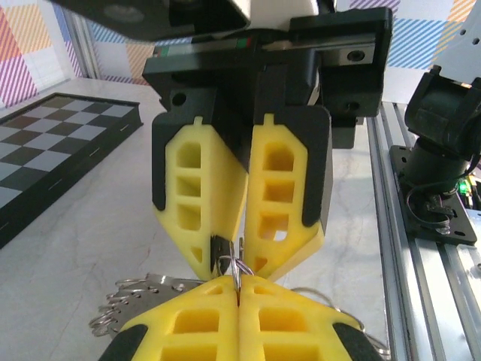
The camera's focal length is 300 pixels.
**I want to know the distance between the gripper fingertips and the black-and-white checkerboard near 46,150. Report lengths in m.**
~0.402 meters

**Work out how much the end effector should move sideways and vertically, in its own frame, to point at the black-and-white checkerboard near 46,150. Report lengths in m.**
left: 0.255 meters, down: 0.063 meters

